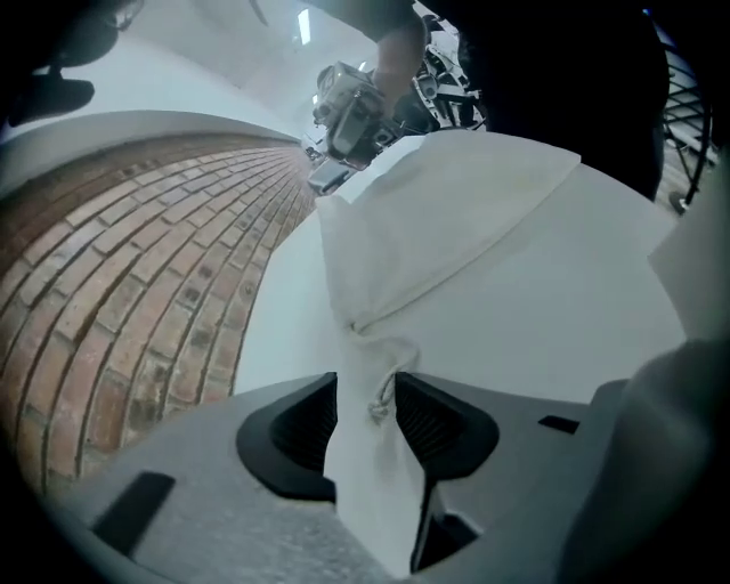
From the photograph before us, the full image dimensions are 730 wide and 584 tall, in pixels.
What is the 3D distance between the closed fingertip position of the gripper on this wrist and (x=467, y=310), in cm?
7.7

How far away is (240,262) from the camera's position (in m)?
0.450

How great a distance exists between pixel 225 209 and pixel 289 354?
619 mm

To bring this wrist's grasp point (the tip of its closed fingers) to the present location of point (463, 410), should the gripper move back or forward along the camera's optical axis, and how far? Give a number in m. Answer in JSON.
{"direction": "back", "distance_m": 0.059}

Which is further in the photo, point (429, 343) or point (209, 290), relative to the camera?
point (209, 290)

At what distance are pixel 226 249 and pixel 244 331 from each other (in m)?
0.264

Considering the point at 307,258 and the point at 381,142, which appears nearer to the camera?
the point at 381,142

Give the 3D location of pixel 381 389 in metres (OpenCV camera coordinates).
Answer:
(0.014, 0.079, 0.122)

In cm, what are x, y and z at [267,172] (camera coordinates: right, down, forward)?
(-66.6, -80.1, 97.1)

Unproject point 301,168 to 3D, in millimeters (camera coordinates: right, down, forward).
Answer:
(-801, -1553, 1893)

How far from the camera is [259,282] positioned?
48.0 centimetres

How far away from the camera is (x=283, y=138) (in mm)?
1983

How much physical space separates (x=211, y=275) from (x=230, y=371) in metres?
0.241

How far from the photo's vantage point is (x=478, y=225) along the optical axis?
0.139 metres

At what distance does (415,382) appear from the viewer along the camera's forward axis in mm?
85

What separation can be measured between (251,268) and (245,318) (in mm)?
181

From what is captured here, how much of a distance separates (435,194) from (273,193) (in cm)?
103.0

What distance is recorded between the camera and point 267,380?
8.50 inches

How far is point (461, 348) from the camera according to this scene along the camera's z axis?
105 mm

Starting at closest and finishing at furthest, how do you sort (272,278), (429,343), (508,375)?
(508,375)
(429,343)
(272,278)

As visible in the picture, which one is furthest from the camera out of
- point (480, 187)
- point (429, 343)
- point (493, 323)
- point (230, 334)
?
point (230, 334)

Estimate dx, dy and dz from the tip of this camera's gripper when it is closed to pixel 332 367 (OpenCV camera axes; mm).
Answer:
(-39, 27, 53)

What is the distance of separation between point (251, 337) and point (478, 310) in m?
0.396

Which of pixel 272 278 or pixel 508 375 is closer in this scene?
pixel 508 375

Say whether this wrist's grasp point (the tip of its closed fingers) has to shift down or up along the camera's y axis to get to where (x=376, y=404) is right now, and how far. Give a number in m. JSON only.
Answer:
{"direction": "down", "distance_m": 0.036}

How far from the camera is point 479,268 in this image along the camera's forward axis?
0.123 meters

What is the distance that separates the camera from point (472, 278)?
123mm
